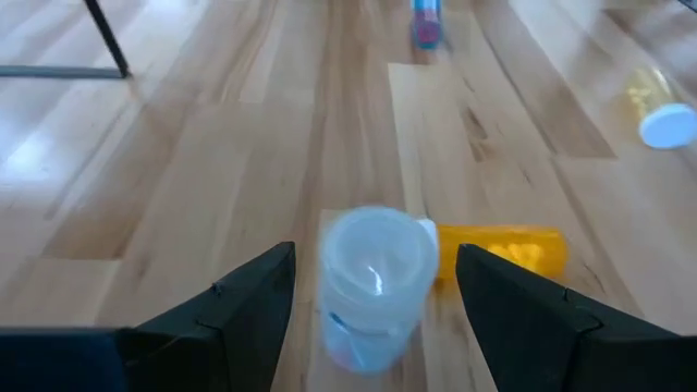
- Say how far the tool tip is from the bluish bottle near (427, 26). Roughly is fine. Use a full sentence.
- The straight-line distance between the gripper tips and the bluish bottle near (427, 26) is 247 millimetres.
- The gripper needs to line up with the white-capped pale yellow bottle near (667, 118); what side-to-side move does that take? Roughly is fine. Use a full sentence.
- To line the gripper up with the white-capped pale yellow bottle near (667, 118), it needs to move 177 millimetres right.
- The white-capped pale yellow bottle near (667, 118): does the gripper go up or down in its camera picture to point straight at it? Use a full sentence.
- To line up on the white-capped pale yellow bottle near (667, 118), the camera view shows the gripper should go up.
- Is the white-capped pale yellow bottle near (667, 118) beyond where the jaws end up after a 160 millimetres advance along their pointing direction? Answer yes or no.
- no
